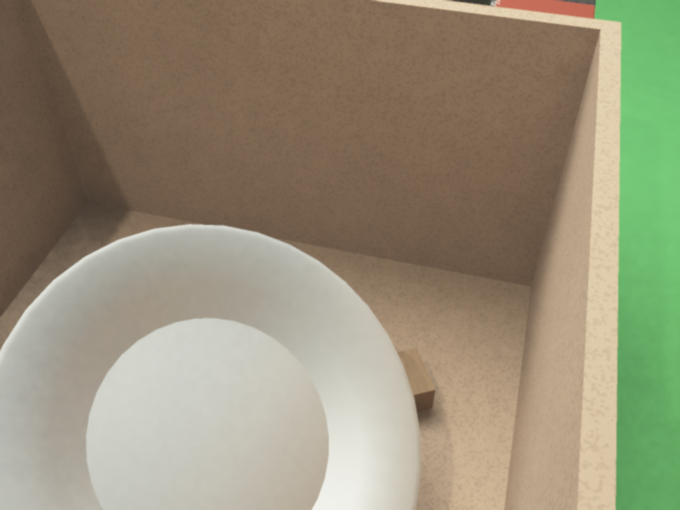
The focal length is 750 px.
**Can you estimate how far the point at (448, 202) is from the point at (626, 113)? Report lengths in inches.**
roughly 70.0 inches

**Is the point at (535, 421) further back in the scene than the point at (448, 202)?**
no

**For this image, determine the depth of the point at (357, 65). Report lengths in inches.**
roughly 19.0 inches

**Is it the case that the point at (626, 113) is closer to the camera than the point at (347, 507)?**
no

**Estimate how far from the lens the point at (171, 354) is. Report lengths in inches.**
roughly 15.5 inches

